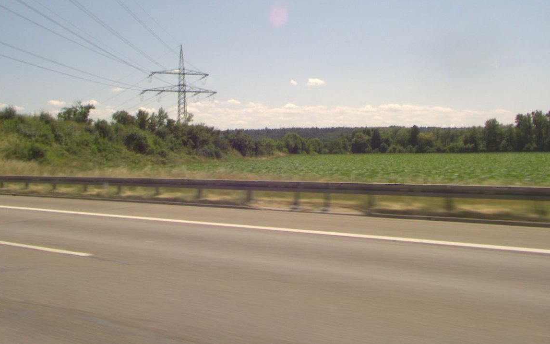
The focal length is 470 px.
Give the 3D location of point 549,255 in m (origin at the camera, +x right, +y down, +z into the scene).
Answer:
(4.24, 1.24, 7.59)

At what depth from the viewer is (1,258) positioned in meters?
7.24

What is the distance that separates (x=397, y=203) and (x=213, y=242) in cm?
664

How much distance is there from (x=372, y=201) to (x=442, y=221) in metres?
2.15

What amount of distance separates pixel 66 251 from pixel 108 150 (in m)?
48.3

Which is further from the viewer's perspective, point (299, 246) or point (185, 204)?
point (185, 204)

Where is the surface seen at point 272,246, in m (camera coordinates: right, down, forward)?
(-0.05, 1.25, 8.28)

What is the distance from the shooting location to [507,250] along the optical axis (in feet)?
26.2

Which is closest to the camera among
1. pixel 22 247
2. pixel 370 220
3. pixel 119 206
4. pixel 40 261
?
pixel 40 261

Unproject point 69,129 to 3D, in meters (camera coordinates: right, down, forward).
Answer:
(-24.31, -4.81, 54.41)

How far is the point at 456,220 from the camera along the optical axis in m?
11.5

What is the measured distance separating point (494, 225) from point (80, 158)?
4264 cm

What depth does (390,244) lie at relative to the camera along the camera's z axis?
8541 mm

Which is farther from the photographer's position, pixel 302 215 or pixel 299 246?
pixel 302 215

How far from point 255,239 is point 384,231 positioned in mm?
2923

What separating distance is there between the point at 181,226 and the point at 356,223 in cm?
409

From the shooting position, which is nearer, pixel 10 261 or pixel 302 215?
pixel 10 261

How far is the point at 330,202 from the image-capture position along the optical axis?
1707cm

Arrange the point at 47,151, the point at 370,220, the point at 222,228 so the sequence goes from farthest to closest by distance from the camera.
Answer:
the point at 47,151 > the point at 370,220 > the point at 222,228

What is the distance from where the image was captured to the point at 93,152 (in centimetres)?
5021

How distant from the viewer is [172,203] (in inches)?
623

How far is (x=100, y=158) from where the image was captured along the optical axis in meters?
47.9

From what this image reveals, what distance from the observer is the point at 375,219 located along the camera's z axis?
39.6 feet
